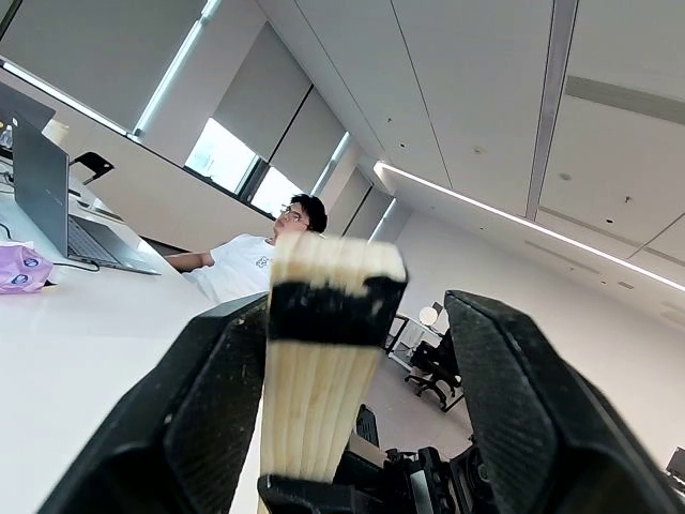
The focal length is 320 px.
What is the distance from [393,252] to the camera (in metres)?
0.088

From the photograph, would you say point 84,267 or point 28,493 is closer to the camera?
point 28,493

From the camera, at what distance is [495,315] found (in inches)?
2.84

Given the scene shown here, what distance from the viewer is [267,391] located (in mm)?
90

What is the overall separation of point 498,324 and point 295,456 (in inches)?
2.84

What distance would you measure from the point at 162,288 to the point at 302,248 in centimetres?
96.0

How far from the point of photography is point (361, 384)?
9.1 cm

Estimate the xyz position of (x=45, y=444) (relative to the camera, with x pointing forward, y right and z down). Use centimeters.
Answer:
(34.8, -33.6, 18.1)

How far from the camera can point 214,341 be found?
2.55 inches

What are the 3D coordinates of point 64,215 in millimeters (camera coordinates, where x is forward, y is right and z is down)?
(716, -638, -139)

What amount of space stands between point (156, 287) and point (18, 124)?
0.519 meters

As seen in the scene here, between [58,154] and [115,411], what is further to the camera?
[58,154]

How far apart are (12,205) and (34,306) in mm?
514

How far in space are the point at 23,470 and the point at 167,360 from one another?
0.420m

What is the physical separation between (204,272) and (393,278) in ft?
4.704

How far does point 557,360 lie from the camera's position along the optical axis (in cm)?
6.1

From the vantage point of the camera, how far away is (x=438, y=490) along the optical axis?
6.13 inches

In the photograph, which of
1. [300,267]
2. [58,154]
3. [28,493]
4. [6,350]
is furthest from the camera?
[58,154]

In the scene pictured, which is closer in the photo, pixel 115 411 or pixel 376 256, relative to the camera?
pixel 115 411

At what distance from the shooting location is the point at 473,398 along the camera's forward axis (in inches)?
3.10

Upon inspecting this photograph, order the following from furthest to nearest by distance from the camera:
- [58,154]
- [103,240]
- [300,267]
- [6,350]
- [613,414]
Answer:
[103,240]
[58,154]
[6,350]
[300,267]
[613,414]

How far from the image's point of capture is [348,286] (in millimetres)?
78

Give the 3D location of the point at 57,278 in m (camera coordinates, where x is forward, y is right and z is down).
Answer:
(0.652, -0.596, 0.000)
